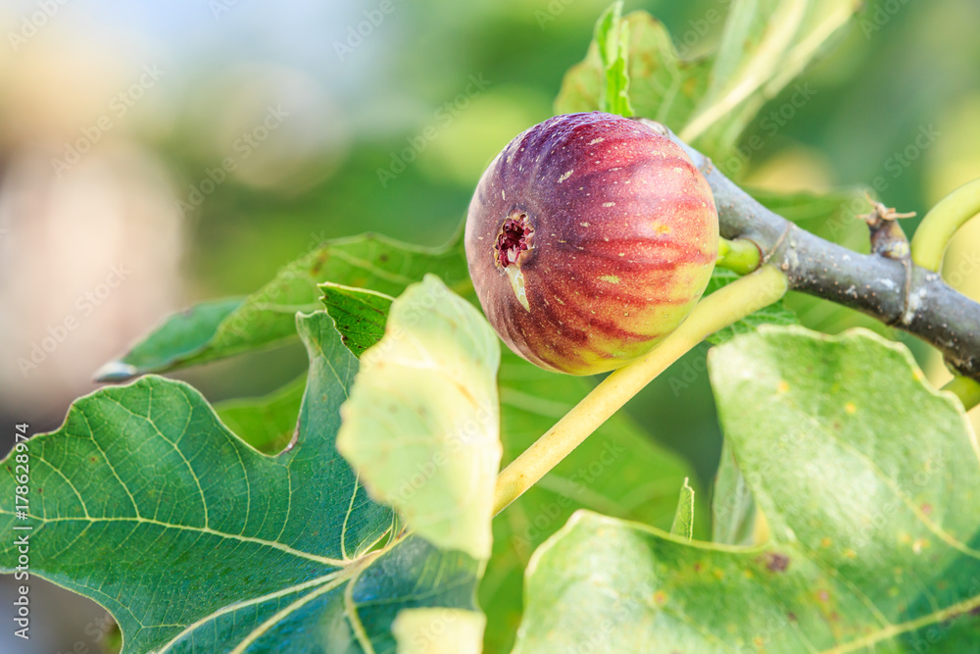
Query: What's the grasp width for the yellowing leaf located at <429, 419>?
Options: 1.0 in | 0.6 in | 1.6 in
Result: 1.0 in
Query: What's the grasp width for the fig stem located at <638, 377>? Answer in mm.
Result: 5 mm.
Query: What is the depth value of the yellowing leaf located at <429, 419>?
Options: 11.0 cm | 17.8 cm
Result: 17.8 cm
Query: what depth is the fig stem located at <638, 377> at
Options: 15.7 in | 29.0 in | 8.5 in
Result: 8.5 in
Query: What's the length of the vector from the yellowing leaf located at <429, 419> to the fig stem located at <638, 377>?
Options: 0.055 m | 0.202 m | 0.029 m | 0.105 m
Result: 0.055 m
